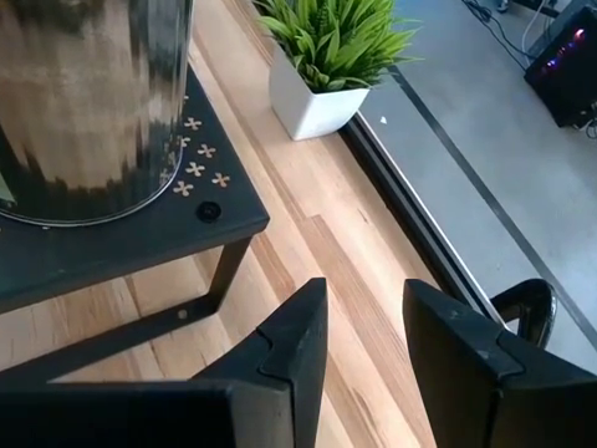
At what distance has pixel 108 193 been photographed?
0.456 ft

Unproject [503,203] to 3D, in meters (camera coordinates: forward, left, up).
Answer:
(1.768, -0.937, 0.094)

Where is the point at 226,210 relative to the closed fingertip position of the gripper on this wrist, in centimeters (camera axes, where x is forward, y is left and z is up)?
(6.1, 4.9, 2.4)

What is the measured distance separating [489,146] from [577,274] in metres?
0.729

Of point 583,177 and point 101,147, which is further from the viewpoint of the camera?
point 583,177

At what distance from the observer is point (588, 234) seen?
73.02 inches

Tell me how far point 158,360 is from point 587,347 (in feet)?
5.886

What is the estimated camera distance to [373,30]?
0.302 metres

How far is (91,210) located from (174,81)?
0.176 feet

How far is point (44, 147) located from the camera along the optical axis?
0.368 feet

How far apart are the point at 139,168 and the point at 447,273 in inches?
11.19

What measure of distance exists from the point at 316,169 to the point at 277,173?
0.127 feet

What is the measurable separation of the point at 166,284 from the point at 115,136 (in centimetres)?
18.4

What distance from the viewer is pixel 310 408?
0.074 meters

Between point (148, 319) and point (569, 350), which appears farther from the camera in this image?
point (569, 350)

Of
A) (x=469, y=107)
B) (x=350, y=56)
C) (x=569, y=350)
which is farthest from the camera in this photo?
(x=469, y=107)

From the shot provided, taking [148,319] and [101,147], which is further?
[148,319]

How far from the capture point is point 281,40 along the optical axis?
0.334 metres

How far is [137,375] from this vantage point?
25.3cm

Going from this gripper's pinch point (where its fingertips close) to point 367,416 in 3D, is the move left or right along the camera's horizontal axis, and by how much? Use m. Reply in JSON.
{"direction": "right", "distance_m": 0.028}

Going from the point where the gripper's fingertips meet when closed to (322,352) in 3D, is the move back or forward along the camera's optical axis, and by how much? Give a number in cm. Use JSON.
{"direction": "back", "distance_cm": 2.0}

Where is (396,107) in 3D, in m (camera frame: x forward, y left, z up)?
(1.875, -0.465, 0.550)

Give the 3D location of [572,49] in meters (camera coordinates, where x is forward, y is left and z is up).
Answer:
(2.144, -1.557, 0.995)

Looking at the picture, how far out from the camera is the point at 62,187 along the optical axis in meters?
0.128

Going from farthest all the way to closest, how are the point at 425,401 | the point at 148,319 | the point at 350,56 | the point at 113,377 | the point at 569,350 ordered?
1. the point at 569,350
2. the point at 350,56
3. the point at 148,319
4. the point at 113,377
5. the point at 425,401

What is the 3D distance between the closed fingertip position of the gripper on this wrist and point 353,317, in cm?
21.4

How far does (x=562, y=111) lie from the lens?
2.238m
